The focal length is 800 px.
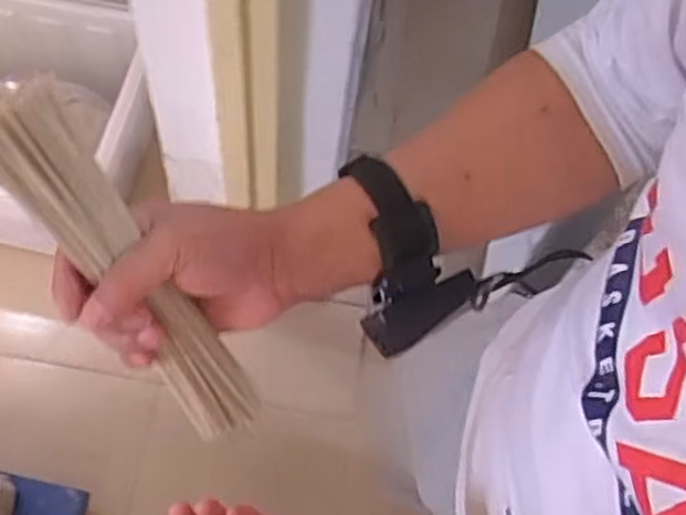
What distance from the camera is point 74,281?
428mm

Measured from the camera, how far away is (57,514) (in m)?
1.355

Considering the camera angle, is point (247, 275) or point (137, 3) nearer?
point (247, 275)

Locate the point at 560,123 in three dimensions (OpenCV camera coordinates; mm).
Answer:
(122, -76, 465)

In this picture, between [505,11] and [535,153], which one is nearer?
[535,153]

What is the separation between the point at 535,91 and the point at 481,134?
4.1 centimetres

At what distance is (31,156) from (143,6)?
71.8cm

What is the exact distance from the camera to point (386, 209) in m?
0.462

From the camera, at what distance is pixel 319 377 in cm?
159.3

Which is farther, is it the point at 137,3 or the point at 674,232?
the point at 137,3

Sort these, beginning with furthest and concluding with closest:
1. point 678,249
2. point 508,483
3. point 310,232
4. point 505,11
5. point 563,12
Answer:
point 505,11
point 563,12
point 508,483
point 310,232
point 678,249

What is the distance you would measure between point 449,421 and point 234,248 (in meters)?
0.396

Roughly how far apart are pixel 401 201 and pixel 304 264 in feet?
0.219

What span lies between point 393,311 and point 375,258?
0.132 feet

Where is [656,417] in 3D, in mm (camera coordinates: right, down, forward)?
(132, 67, 353)

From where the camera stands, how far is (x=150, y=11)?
1044mm

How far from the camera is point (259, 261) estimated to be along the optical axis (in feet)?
1.465

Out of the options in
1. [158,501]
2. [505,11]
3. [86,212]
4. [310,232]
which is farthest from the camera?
[505,11]

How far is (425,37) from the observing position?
2.102 metres

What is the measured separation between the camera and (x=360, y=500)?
1.513m

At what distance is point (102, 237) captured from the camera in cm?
41.8

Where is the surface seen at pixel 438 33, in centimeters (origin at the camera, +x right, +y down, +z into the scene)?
(24.6, -58.6, 212.4)

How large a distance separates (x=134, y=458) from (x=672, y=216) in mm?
1346
